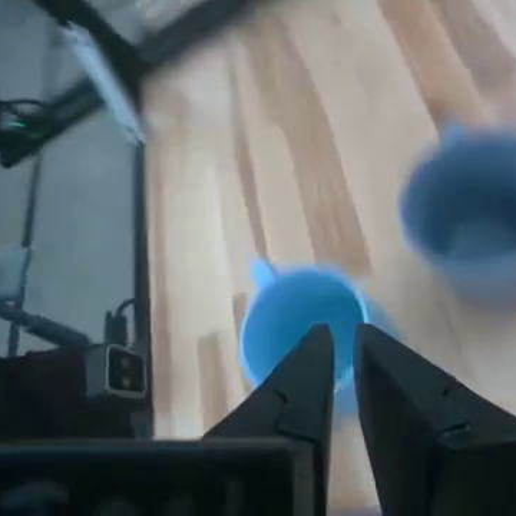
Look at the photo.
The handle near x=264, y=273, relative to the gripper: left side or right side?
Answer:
For the handle near x=264, y=273, it's left.
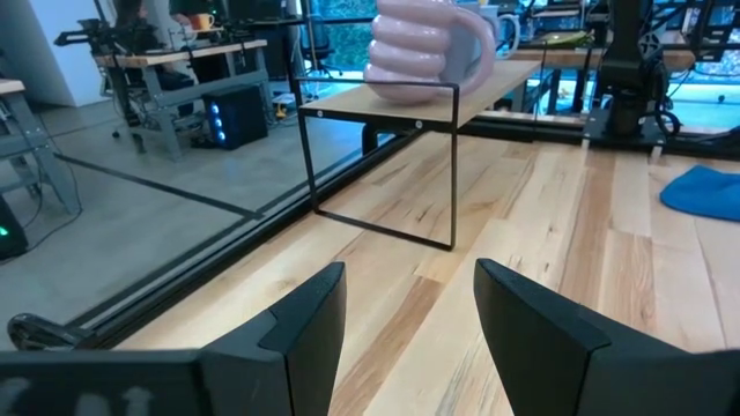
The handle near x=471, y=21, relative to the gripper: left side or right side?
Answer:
For the handle near x=471, y=21, it's right.
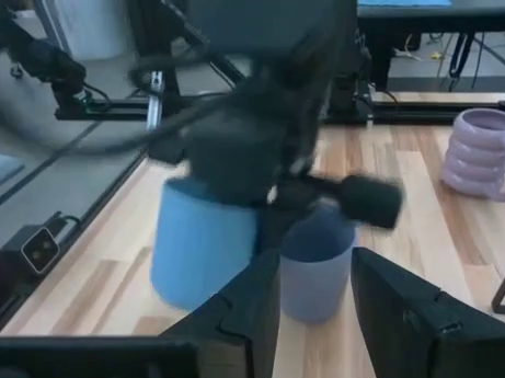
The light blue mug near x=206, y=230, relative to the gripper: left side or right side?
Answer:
For the light blue mug near x=206, y=230, it's left.
